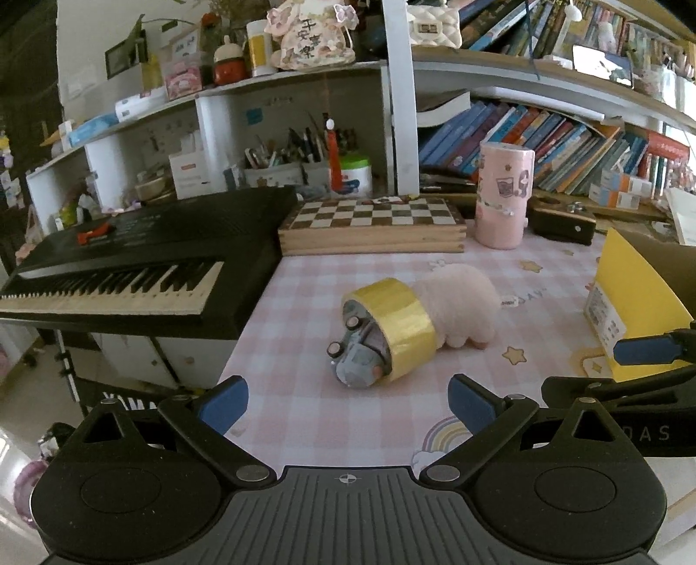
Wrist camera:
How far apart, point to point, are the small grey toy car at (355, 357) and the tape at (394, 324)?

1.7 inches

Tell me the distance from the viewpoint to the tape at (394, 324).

9.6 inches

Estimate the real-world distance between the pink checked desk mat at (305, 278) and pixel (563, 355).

13.3 inches

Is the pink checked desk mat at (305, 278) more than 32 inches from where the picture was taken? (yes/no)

no

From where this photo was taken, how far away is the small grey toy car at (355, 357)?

10.3 inches

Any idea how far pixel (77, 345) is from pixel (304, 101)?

70.9 inches

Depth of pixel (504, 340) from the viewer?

12.4 inches

